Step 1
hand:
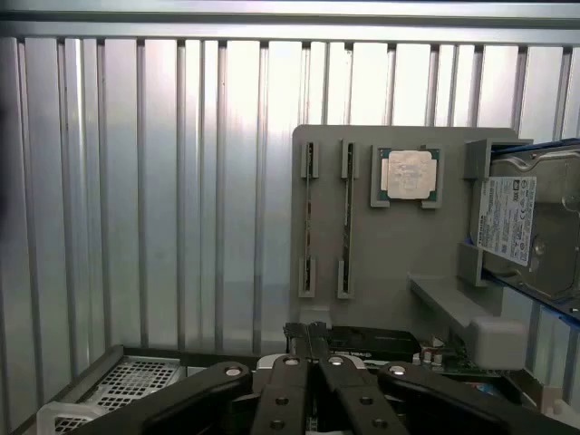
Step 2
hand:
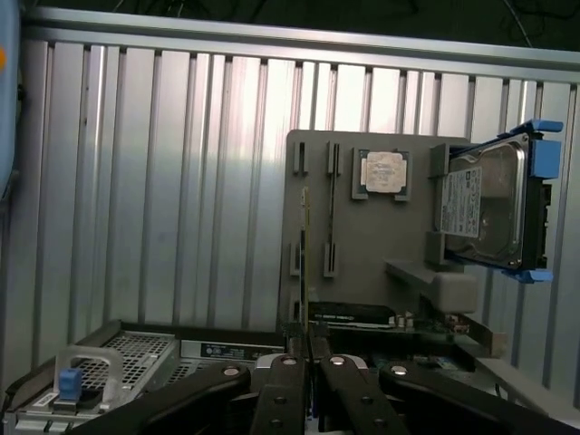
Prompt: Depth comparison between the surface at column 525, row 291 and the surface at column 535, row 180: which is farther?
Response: the surface at column 525, row 291

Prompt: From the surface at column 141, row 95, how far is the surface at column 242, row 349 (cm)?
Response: 30.6 cm

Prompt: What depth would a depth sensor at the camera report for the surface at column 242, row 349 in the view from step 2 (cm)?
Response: 38.9 cm

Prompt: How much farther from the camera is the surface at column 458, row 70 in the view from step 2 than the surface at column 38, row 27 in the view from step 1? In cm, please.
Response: 6.0 cm

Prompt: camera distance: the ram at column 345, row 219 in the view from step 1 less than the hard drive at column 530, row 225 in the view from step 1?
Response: no

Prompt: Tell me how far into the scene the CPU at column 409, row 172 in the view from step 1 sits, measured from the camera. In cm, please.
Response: 32.0 cm

